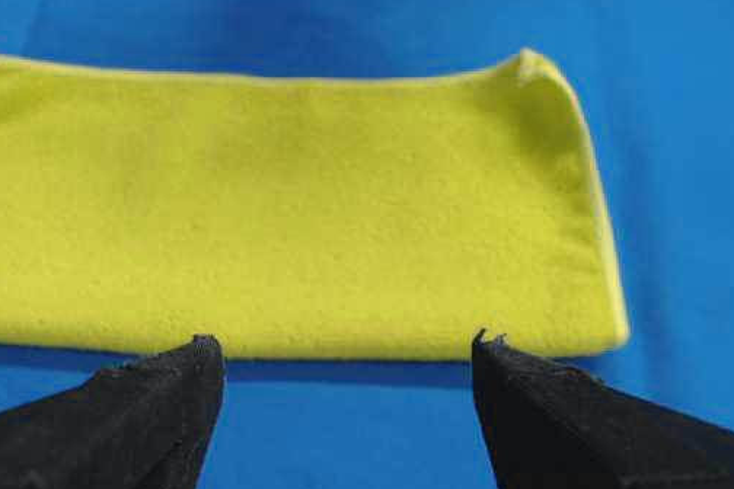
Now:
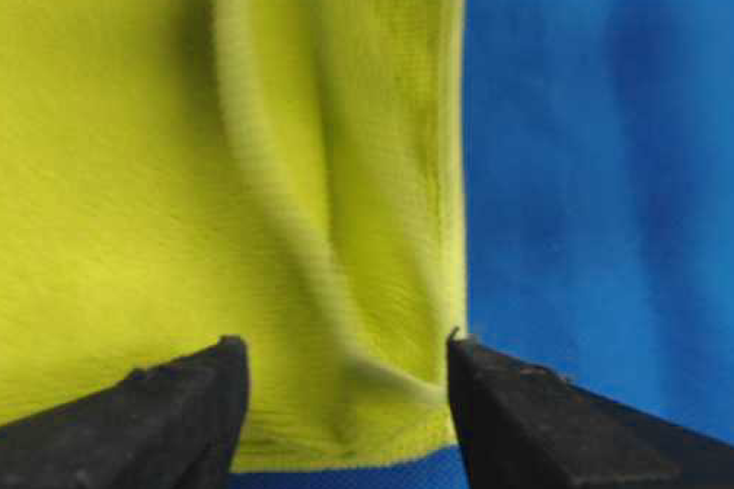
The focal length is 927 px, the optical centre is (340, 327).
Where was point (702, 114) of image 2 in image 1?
[661, 246]
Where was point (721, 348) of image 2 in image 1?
[666, 362]
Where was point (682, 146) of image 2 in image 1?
[648, 261]
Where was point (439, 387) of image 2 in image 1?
moved
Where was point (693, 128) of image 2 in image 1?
[655, 253]
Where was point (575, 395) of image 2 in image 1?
on the gripper
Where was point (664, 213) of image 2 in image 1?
[637, 292]
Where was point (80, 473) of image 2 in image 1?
on the gripper
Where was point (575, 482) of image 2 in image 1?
on the gripper
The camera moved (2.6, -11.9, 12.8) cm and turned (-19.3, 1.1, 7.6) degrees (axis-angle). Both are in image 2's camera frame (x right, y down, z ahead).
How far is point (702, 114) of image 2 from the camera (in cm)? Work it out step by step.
In image 1: (661, 246)
Lens distortion: small
Corrected for the turn = (661, 246) rotated by (19.3, -1.1, -7.6) degrees = (636, -136)
Shift in y = -136 - 114 = -250 px
Pixels from centre = -136 - 327 = -463 px
Depth = (focal length * move down - pixels from centre * move ahead) / shift = (927 * (-11.9) - (-463) * 12.8) / (-250) = (-11031.3 - (-5926.4)) / (-250) = -5104.9 / (-250) = 20.4 cm
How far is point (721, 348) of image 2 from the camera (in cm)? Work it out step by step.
In image 1: (666, 362)
Lens distortion: small
Corrected for the turn = (666, 362) rotated by (19.3, -1.1, -7.6) degrees = (643, -3)
Shift in y = -3 - 348 = -351 px
Pixels from centre = -3 - 327 = -330 px
Depth = (focal length * move down - pixels from centre * move ahead) / shift = (927 * (-11.9) - (-330) * 12.8) / (-351) = (-11031.3 - (-4224)) / (-351) = -6807.3 / (-351) = 19.4 cm
